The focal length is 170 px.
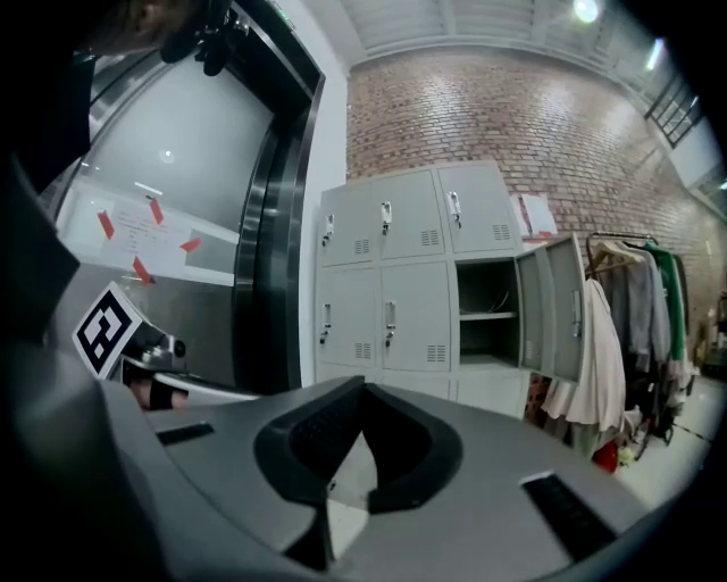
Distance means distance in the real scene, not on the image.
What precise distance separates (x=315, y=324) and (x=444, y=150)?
60.68 inches

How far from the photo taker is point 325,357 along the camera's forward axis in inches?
28.94

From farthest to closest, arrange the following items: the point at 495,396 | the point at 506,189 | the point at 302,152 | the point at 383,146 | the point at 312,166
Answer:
the point at 383,146, the point at 312,166, the point at 302,152, the point at 506,189, the point at 495,396

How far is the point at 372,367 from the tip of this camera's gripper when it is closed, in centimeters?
61.7

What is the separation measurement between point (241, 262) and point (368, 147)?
1.444 metres

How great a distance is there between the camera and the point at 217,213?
1.788 feet

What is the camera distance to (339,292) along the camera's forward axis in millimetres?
748

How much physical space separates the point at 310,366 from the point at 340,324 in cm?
25.5

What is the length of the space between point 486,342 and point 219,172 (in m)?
1.584

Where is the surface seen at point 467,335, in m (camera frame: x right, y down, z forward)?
(0.590, 0.268, 0.868)

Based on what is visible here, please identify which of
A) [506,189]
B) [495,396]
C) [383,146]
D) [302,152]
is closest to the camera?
[495,396]

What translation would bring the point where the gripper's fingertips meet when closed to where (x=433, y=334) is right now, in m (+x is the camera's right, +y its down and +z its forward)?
(0.265, 0.118, 0.491)

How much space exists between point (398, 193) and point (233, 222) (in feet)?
2.444

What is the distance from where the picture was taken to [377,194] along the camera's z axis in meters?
0.742

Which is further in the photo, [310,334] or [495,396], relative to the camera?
[310,334]

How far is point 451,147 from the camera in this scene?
1033 millimetres

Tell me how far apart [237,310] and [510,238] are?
1.133 meters

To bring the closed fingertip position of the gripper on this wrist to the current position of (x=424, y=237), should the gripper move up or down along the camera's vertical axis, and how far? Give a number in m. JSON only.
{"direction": "up", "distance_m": 0.261}

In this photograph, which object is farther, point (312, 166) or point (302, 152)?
point (312, 166)

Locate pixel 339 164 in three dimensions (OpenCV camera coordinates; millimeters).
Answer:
(-199, -1013, 1206)

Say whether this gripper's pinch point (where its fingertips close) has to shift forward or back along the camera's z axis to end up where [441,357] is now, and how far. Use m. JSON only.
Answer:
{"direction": "forward", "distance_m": 0.471}

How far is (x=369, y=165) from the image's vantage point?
4.116 feet

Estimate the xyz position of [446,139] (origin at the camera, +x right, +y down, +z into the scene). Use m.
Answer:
(0.680, -1.221, 1.050)

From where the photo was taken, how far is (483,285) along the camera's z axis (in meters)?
0.813

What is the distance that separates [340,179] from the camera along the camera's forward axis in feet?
3.954

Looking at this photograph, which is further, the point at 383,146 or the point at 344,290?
the point at 383,146

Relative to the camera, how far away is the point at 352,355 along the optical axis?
693 millimetres
